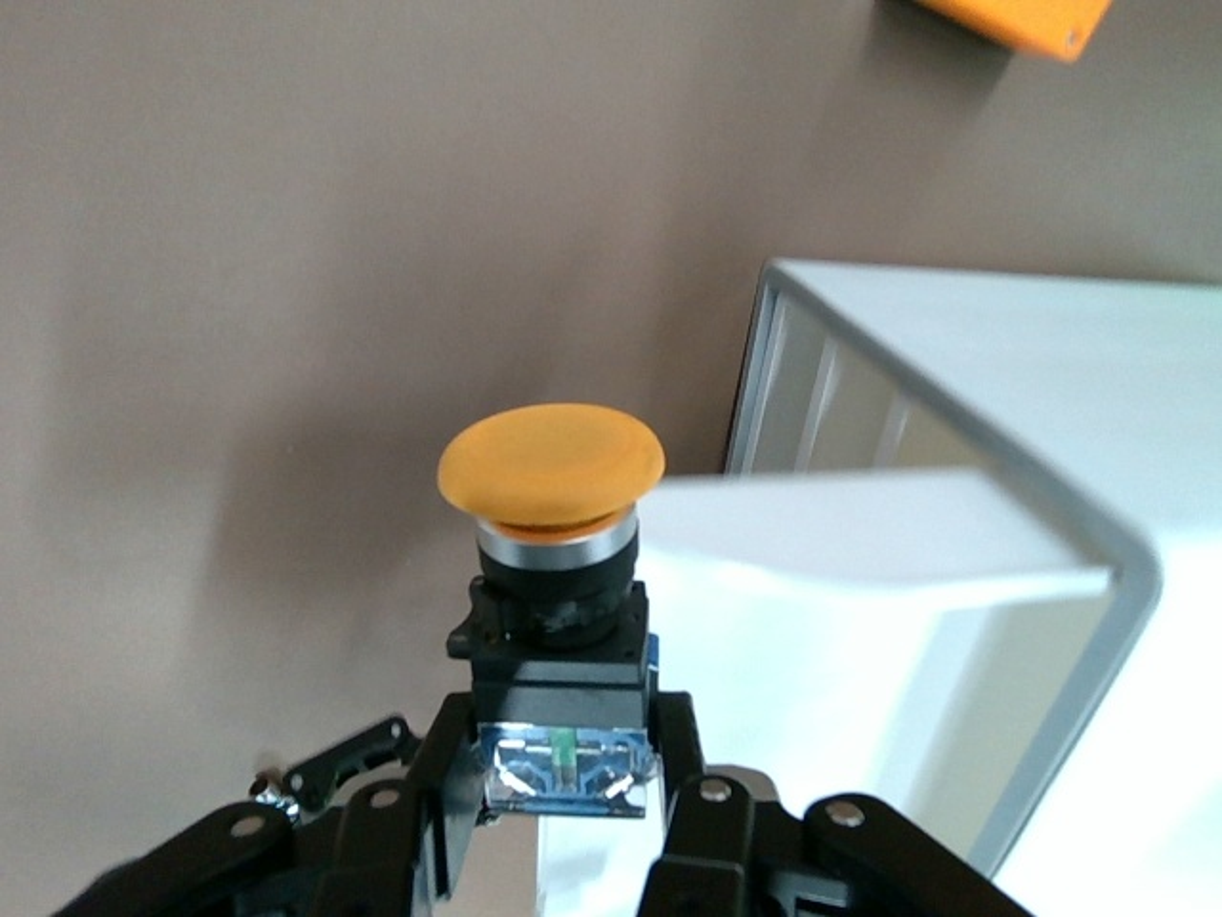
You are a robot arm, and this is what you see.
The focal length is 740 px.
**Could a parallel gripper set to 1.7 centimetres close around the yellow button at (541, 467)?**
No

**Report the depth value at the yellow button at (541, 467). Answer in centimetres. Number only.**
12.7

